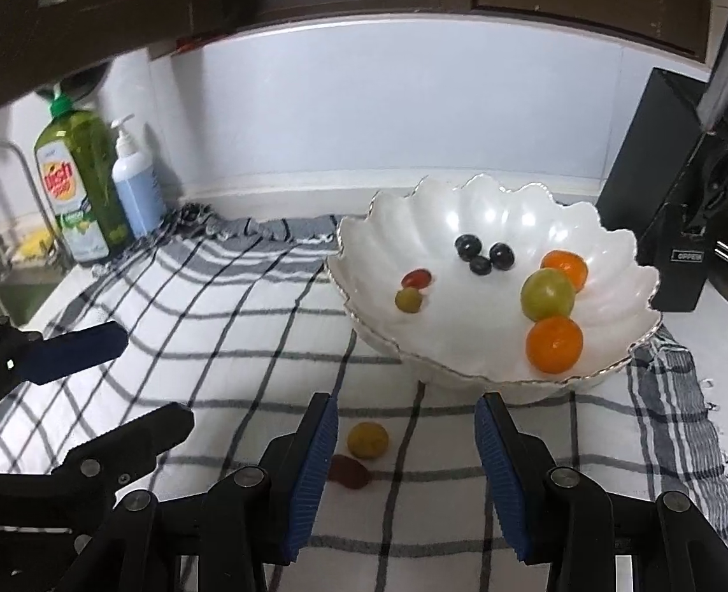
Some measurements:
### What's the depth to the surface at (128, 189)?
439 millimeters

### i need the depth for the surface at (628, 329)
251 millimeters

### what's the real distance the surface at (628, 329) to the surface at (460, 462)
164 millimeters

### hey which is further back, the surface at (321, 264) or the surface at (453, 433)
The surface at (321, 264)

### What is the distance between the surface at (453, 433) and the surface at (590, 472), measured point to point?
102 millimeters

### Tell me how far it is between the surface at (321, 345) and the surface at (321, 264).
116 millimeters

